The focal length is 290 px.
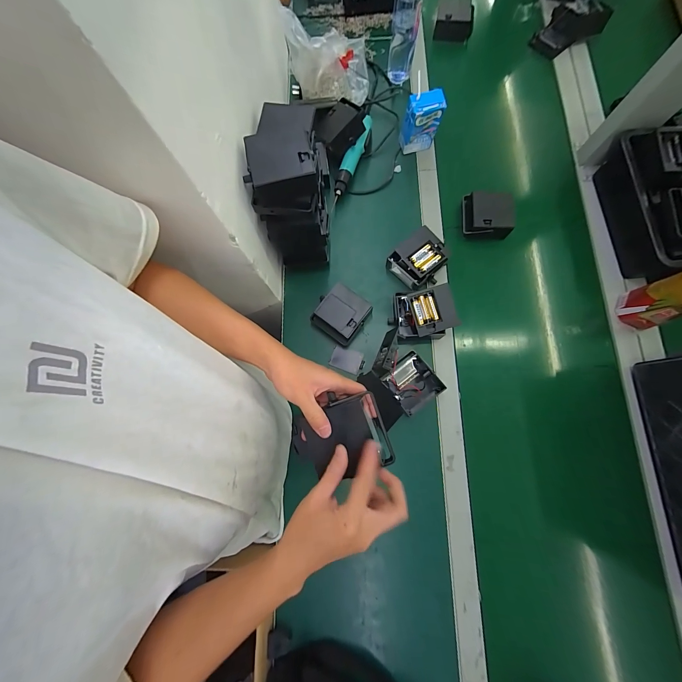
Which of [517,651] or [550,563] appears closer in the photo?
[517,651]

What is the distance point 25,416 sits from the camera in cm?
15.9

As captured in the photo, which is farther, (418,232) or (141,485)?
(418,232)

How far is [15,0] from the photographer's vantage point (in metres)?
0.159

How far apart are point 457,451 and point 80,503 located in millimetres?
523

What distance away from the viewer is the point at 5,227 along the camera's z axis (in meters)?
0.172

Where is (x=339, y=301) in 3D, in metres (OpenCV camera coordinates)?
(-0.003, -0.076, 0.562)

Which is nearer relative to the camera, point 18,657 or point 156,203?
point 18,657

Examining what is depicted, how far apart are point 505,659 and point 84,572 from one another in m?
0.684

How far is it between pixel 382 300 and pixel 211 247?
336 millimetres

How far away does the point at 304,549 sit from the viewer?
294mm

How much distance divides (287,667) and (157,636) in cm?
30.2

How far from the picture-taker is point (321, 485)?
0.312 meters

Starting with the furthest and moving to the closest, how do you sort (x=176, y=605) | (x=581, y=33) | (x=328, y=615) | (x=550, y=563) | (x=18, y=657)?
(x=581, y=33)
(x=550, y=563)
(x=328, y=615)
(x=176, y=605)
(x=18, y=657)

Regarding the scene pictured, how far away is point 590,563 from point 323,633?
0.525 metres

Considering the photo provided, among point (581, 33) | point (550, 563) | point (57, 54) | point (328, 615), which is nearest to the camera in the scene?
point (57, 54)

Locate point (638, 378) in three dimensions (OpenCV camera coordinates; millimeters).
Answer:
(538, 68, 530)

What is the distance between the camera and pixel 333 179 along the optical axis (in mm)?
654

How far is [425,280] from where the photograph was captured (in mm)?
581

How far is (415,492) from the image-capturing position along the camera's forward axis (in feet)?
1.750

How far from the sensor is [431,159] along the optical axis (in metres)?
0.671

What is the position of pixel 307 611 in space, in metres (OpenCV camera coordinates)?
(-0.056, 0.451, 0.490)

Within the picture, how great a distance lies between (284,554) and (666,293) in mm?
684
